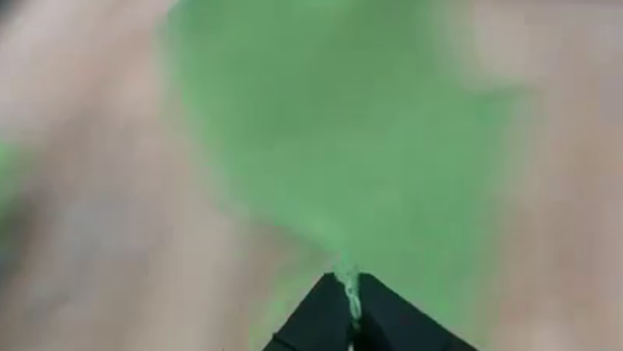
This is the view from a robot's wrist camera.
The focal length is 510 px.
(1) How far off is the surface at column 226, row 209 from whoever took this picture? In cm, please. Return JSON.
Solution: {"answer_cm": 38.5}
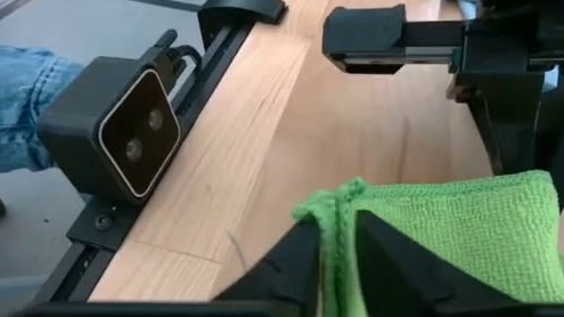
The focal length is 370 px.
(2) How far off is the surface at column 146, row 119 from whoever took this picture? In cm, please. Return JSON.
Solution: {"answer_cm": 15.6}
